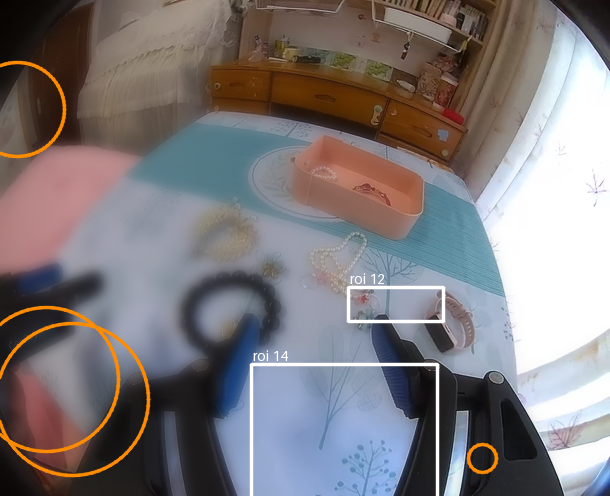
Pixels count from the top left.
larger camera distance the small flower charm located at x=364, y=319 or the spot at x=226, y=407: The small flower charm located at x=364, y=319
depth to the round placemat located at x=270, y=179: 321 mm
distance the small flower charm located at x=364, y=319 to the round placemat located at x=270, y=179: 232 mm
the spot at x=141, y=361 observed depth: 151 mm
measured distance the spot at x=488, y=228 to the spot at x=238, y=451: 706 mm
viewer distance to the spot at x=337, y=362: 188 mm
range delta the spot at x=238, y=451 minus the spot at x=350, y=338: -74 mm
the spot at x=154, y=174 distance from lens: 296 mm
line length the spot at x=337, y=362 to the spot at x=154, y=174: 378 mm
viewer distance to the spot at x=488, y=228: 513 mm
